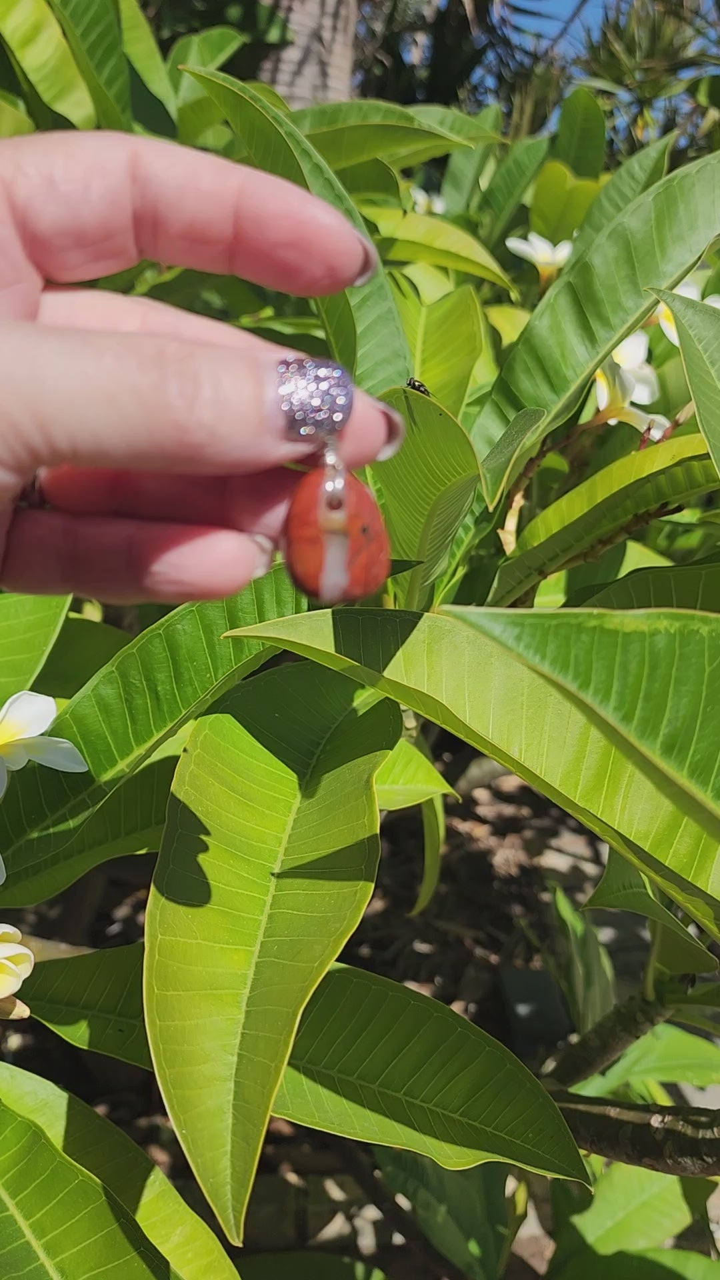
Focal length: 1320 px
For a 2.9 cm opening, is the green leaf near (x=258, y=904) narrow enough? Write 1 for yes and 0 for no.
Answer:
0
